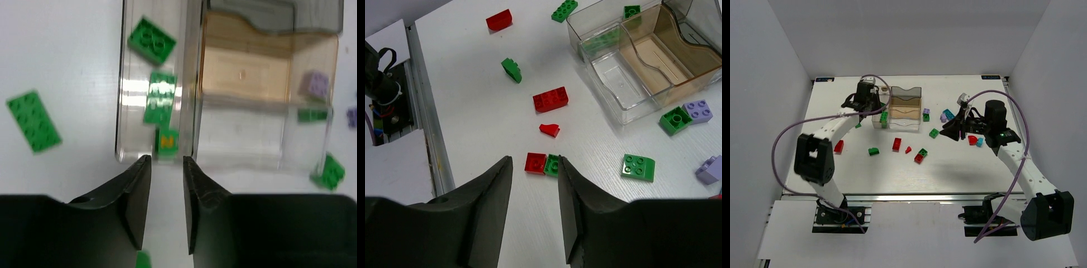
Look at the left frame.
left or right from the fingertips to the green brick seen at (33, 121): left
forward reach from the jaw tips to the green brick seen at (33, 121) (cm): 8.1
